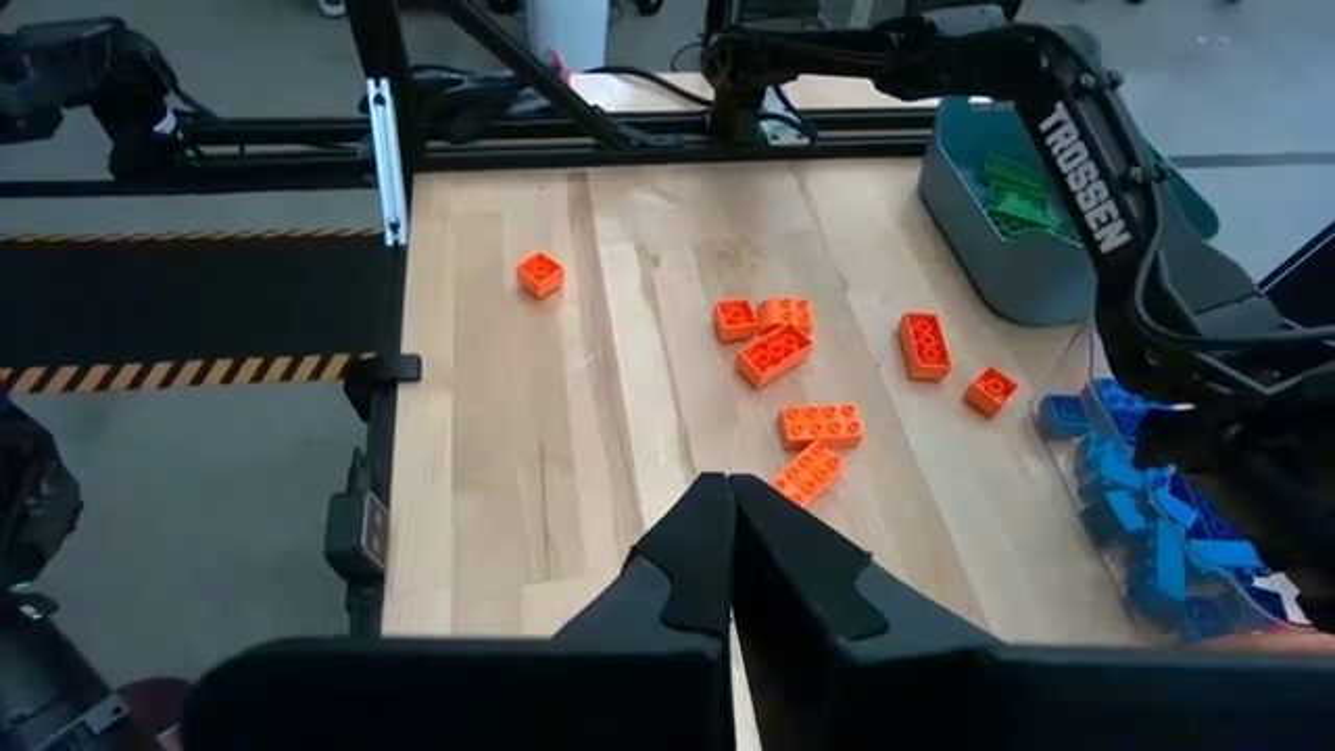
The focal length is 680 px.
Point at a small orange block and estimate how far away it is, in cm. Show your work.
Location: (827, 424)
Edge pixels: (781, 427), (862, 424)
Apparent size = sqrt((862 - 781)^2 + (427 - 424)^2) = 81 px
Real size ≈ 6.9 cm
Depth = focal length * real size / apparent size = 680 * 6.9 / 81 = 57.9 cm
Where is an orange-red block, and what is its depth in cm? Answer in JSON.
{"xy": [777, 353], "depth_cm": 58.8}
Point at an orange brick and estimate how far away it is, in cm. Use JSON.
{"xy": [539, 272], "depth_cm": 61.8}
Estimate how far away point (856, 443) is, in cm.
55.6
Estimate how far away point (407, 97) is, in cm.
64.9
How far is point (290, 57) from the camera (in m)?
2.219
